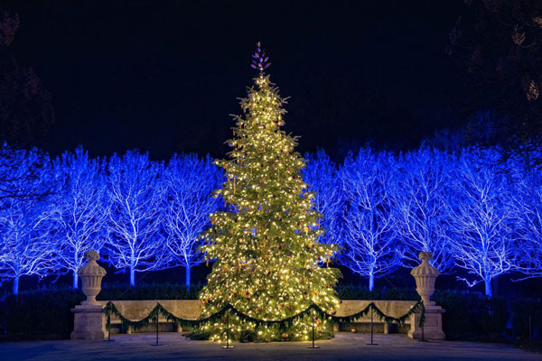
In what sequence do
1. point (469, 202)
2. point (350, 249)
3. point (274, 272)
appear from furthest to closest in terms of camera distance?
point (350, 249), point (469, 202), point (274, 272)

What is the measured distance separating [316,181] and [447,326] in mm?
17958

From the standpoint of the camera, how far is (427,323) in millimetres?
16219

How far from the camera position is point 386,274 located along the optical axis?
35781 millimetres

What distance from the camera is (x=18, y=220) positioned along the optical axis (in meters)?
30.2

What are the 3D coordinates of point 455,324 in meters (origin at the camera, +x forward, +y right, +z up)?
(16.89, 5.04, -3.93)

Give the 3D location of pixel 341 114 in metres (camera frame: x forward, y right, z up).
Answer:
(44.56, 5.04, 4.78)

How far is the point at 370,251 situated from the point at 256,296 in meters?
19.0

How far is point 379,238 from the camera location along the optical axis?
3412cm

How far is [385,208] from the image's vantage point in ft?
113

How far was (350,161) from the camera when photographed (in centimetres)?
3447

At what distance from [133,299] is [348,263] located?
1919 centimetres

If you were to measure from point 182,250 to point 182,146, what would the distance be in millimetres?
12160

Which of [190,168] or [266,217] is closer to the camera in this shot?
[266,217]

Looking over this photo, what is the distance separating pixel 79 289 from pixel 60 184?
15.3 m

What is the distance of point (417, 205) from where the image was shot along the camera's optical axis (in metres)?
32.5

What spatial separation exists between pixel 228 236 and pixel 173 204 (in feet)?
65.6

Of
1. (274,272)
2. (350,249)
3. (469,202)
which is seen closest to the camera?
(274,272)

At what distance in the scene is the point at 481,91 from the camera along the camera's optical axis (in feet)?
52.0

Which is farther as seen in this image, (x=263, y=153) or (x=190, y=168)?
(x=190, y=168)

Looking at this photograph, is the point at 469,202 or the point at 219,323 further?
the point at 469,202

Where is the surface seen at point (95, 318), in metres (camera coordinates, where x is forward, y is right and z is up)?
(16.22, -4.61, -3.61)

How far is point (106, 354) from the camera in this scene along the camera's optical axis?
12812mm
